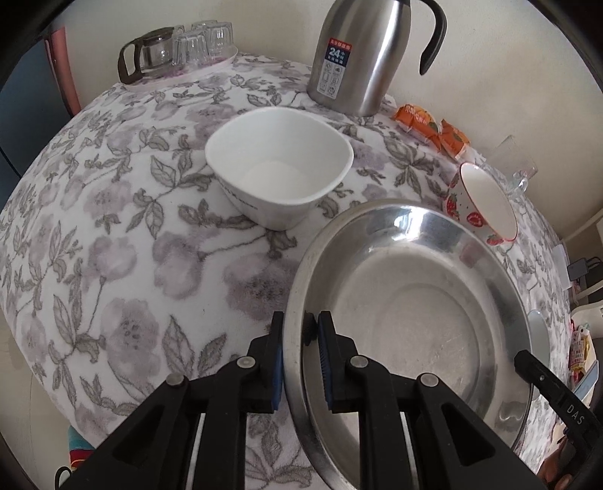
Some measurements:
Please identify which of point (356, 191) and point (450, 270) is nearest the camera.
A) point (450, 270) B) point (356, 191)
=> A
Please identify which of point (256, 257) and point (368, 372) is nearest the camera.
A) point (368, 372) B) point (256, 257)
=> A
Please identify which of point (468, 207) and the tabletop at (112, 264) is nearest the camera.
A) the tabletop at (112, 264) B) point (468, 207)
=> A
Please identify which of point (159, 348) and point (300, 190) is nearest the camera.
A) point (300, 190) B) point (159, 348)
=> B
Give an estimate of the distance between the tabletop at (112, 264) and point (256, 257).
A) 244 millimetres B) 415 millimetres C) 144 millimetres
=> C
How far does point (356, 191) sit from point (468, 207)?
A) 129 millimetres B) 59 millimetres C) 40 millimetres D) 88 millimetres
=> A
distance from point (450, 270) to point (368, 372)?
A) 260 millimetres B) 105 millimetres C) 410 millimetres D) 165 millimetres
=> D
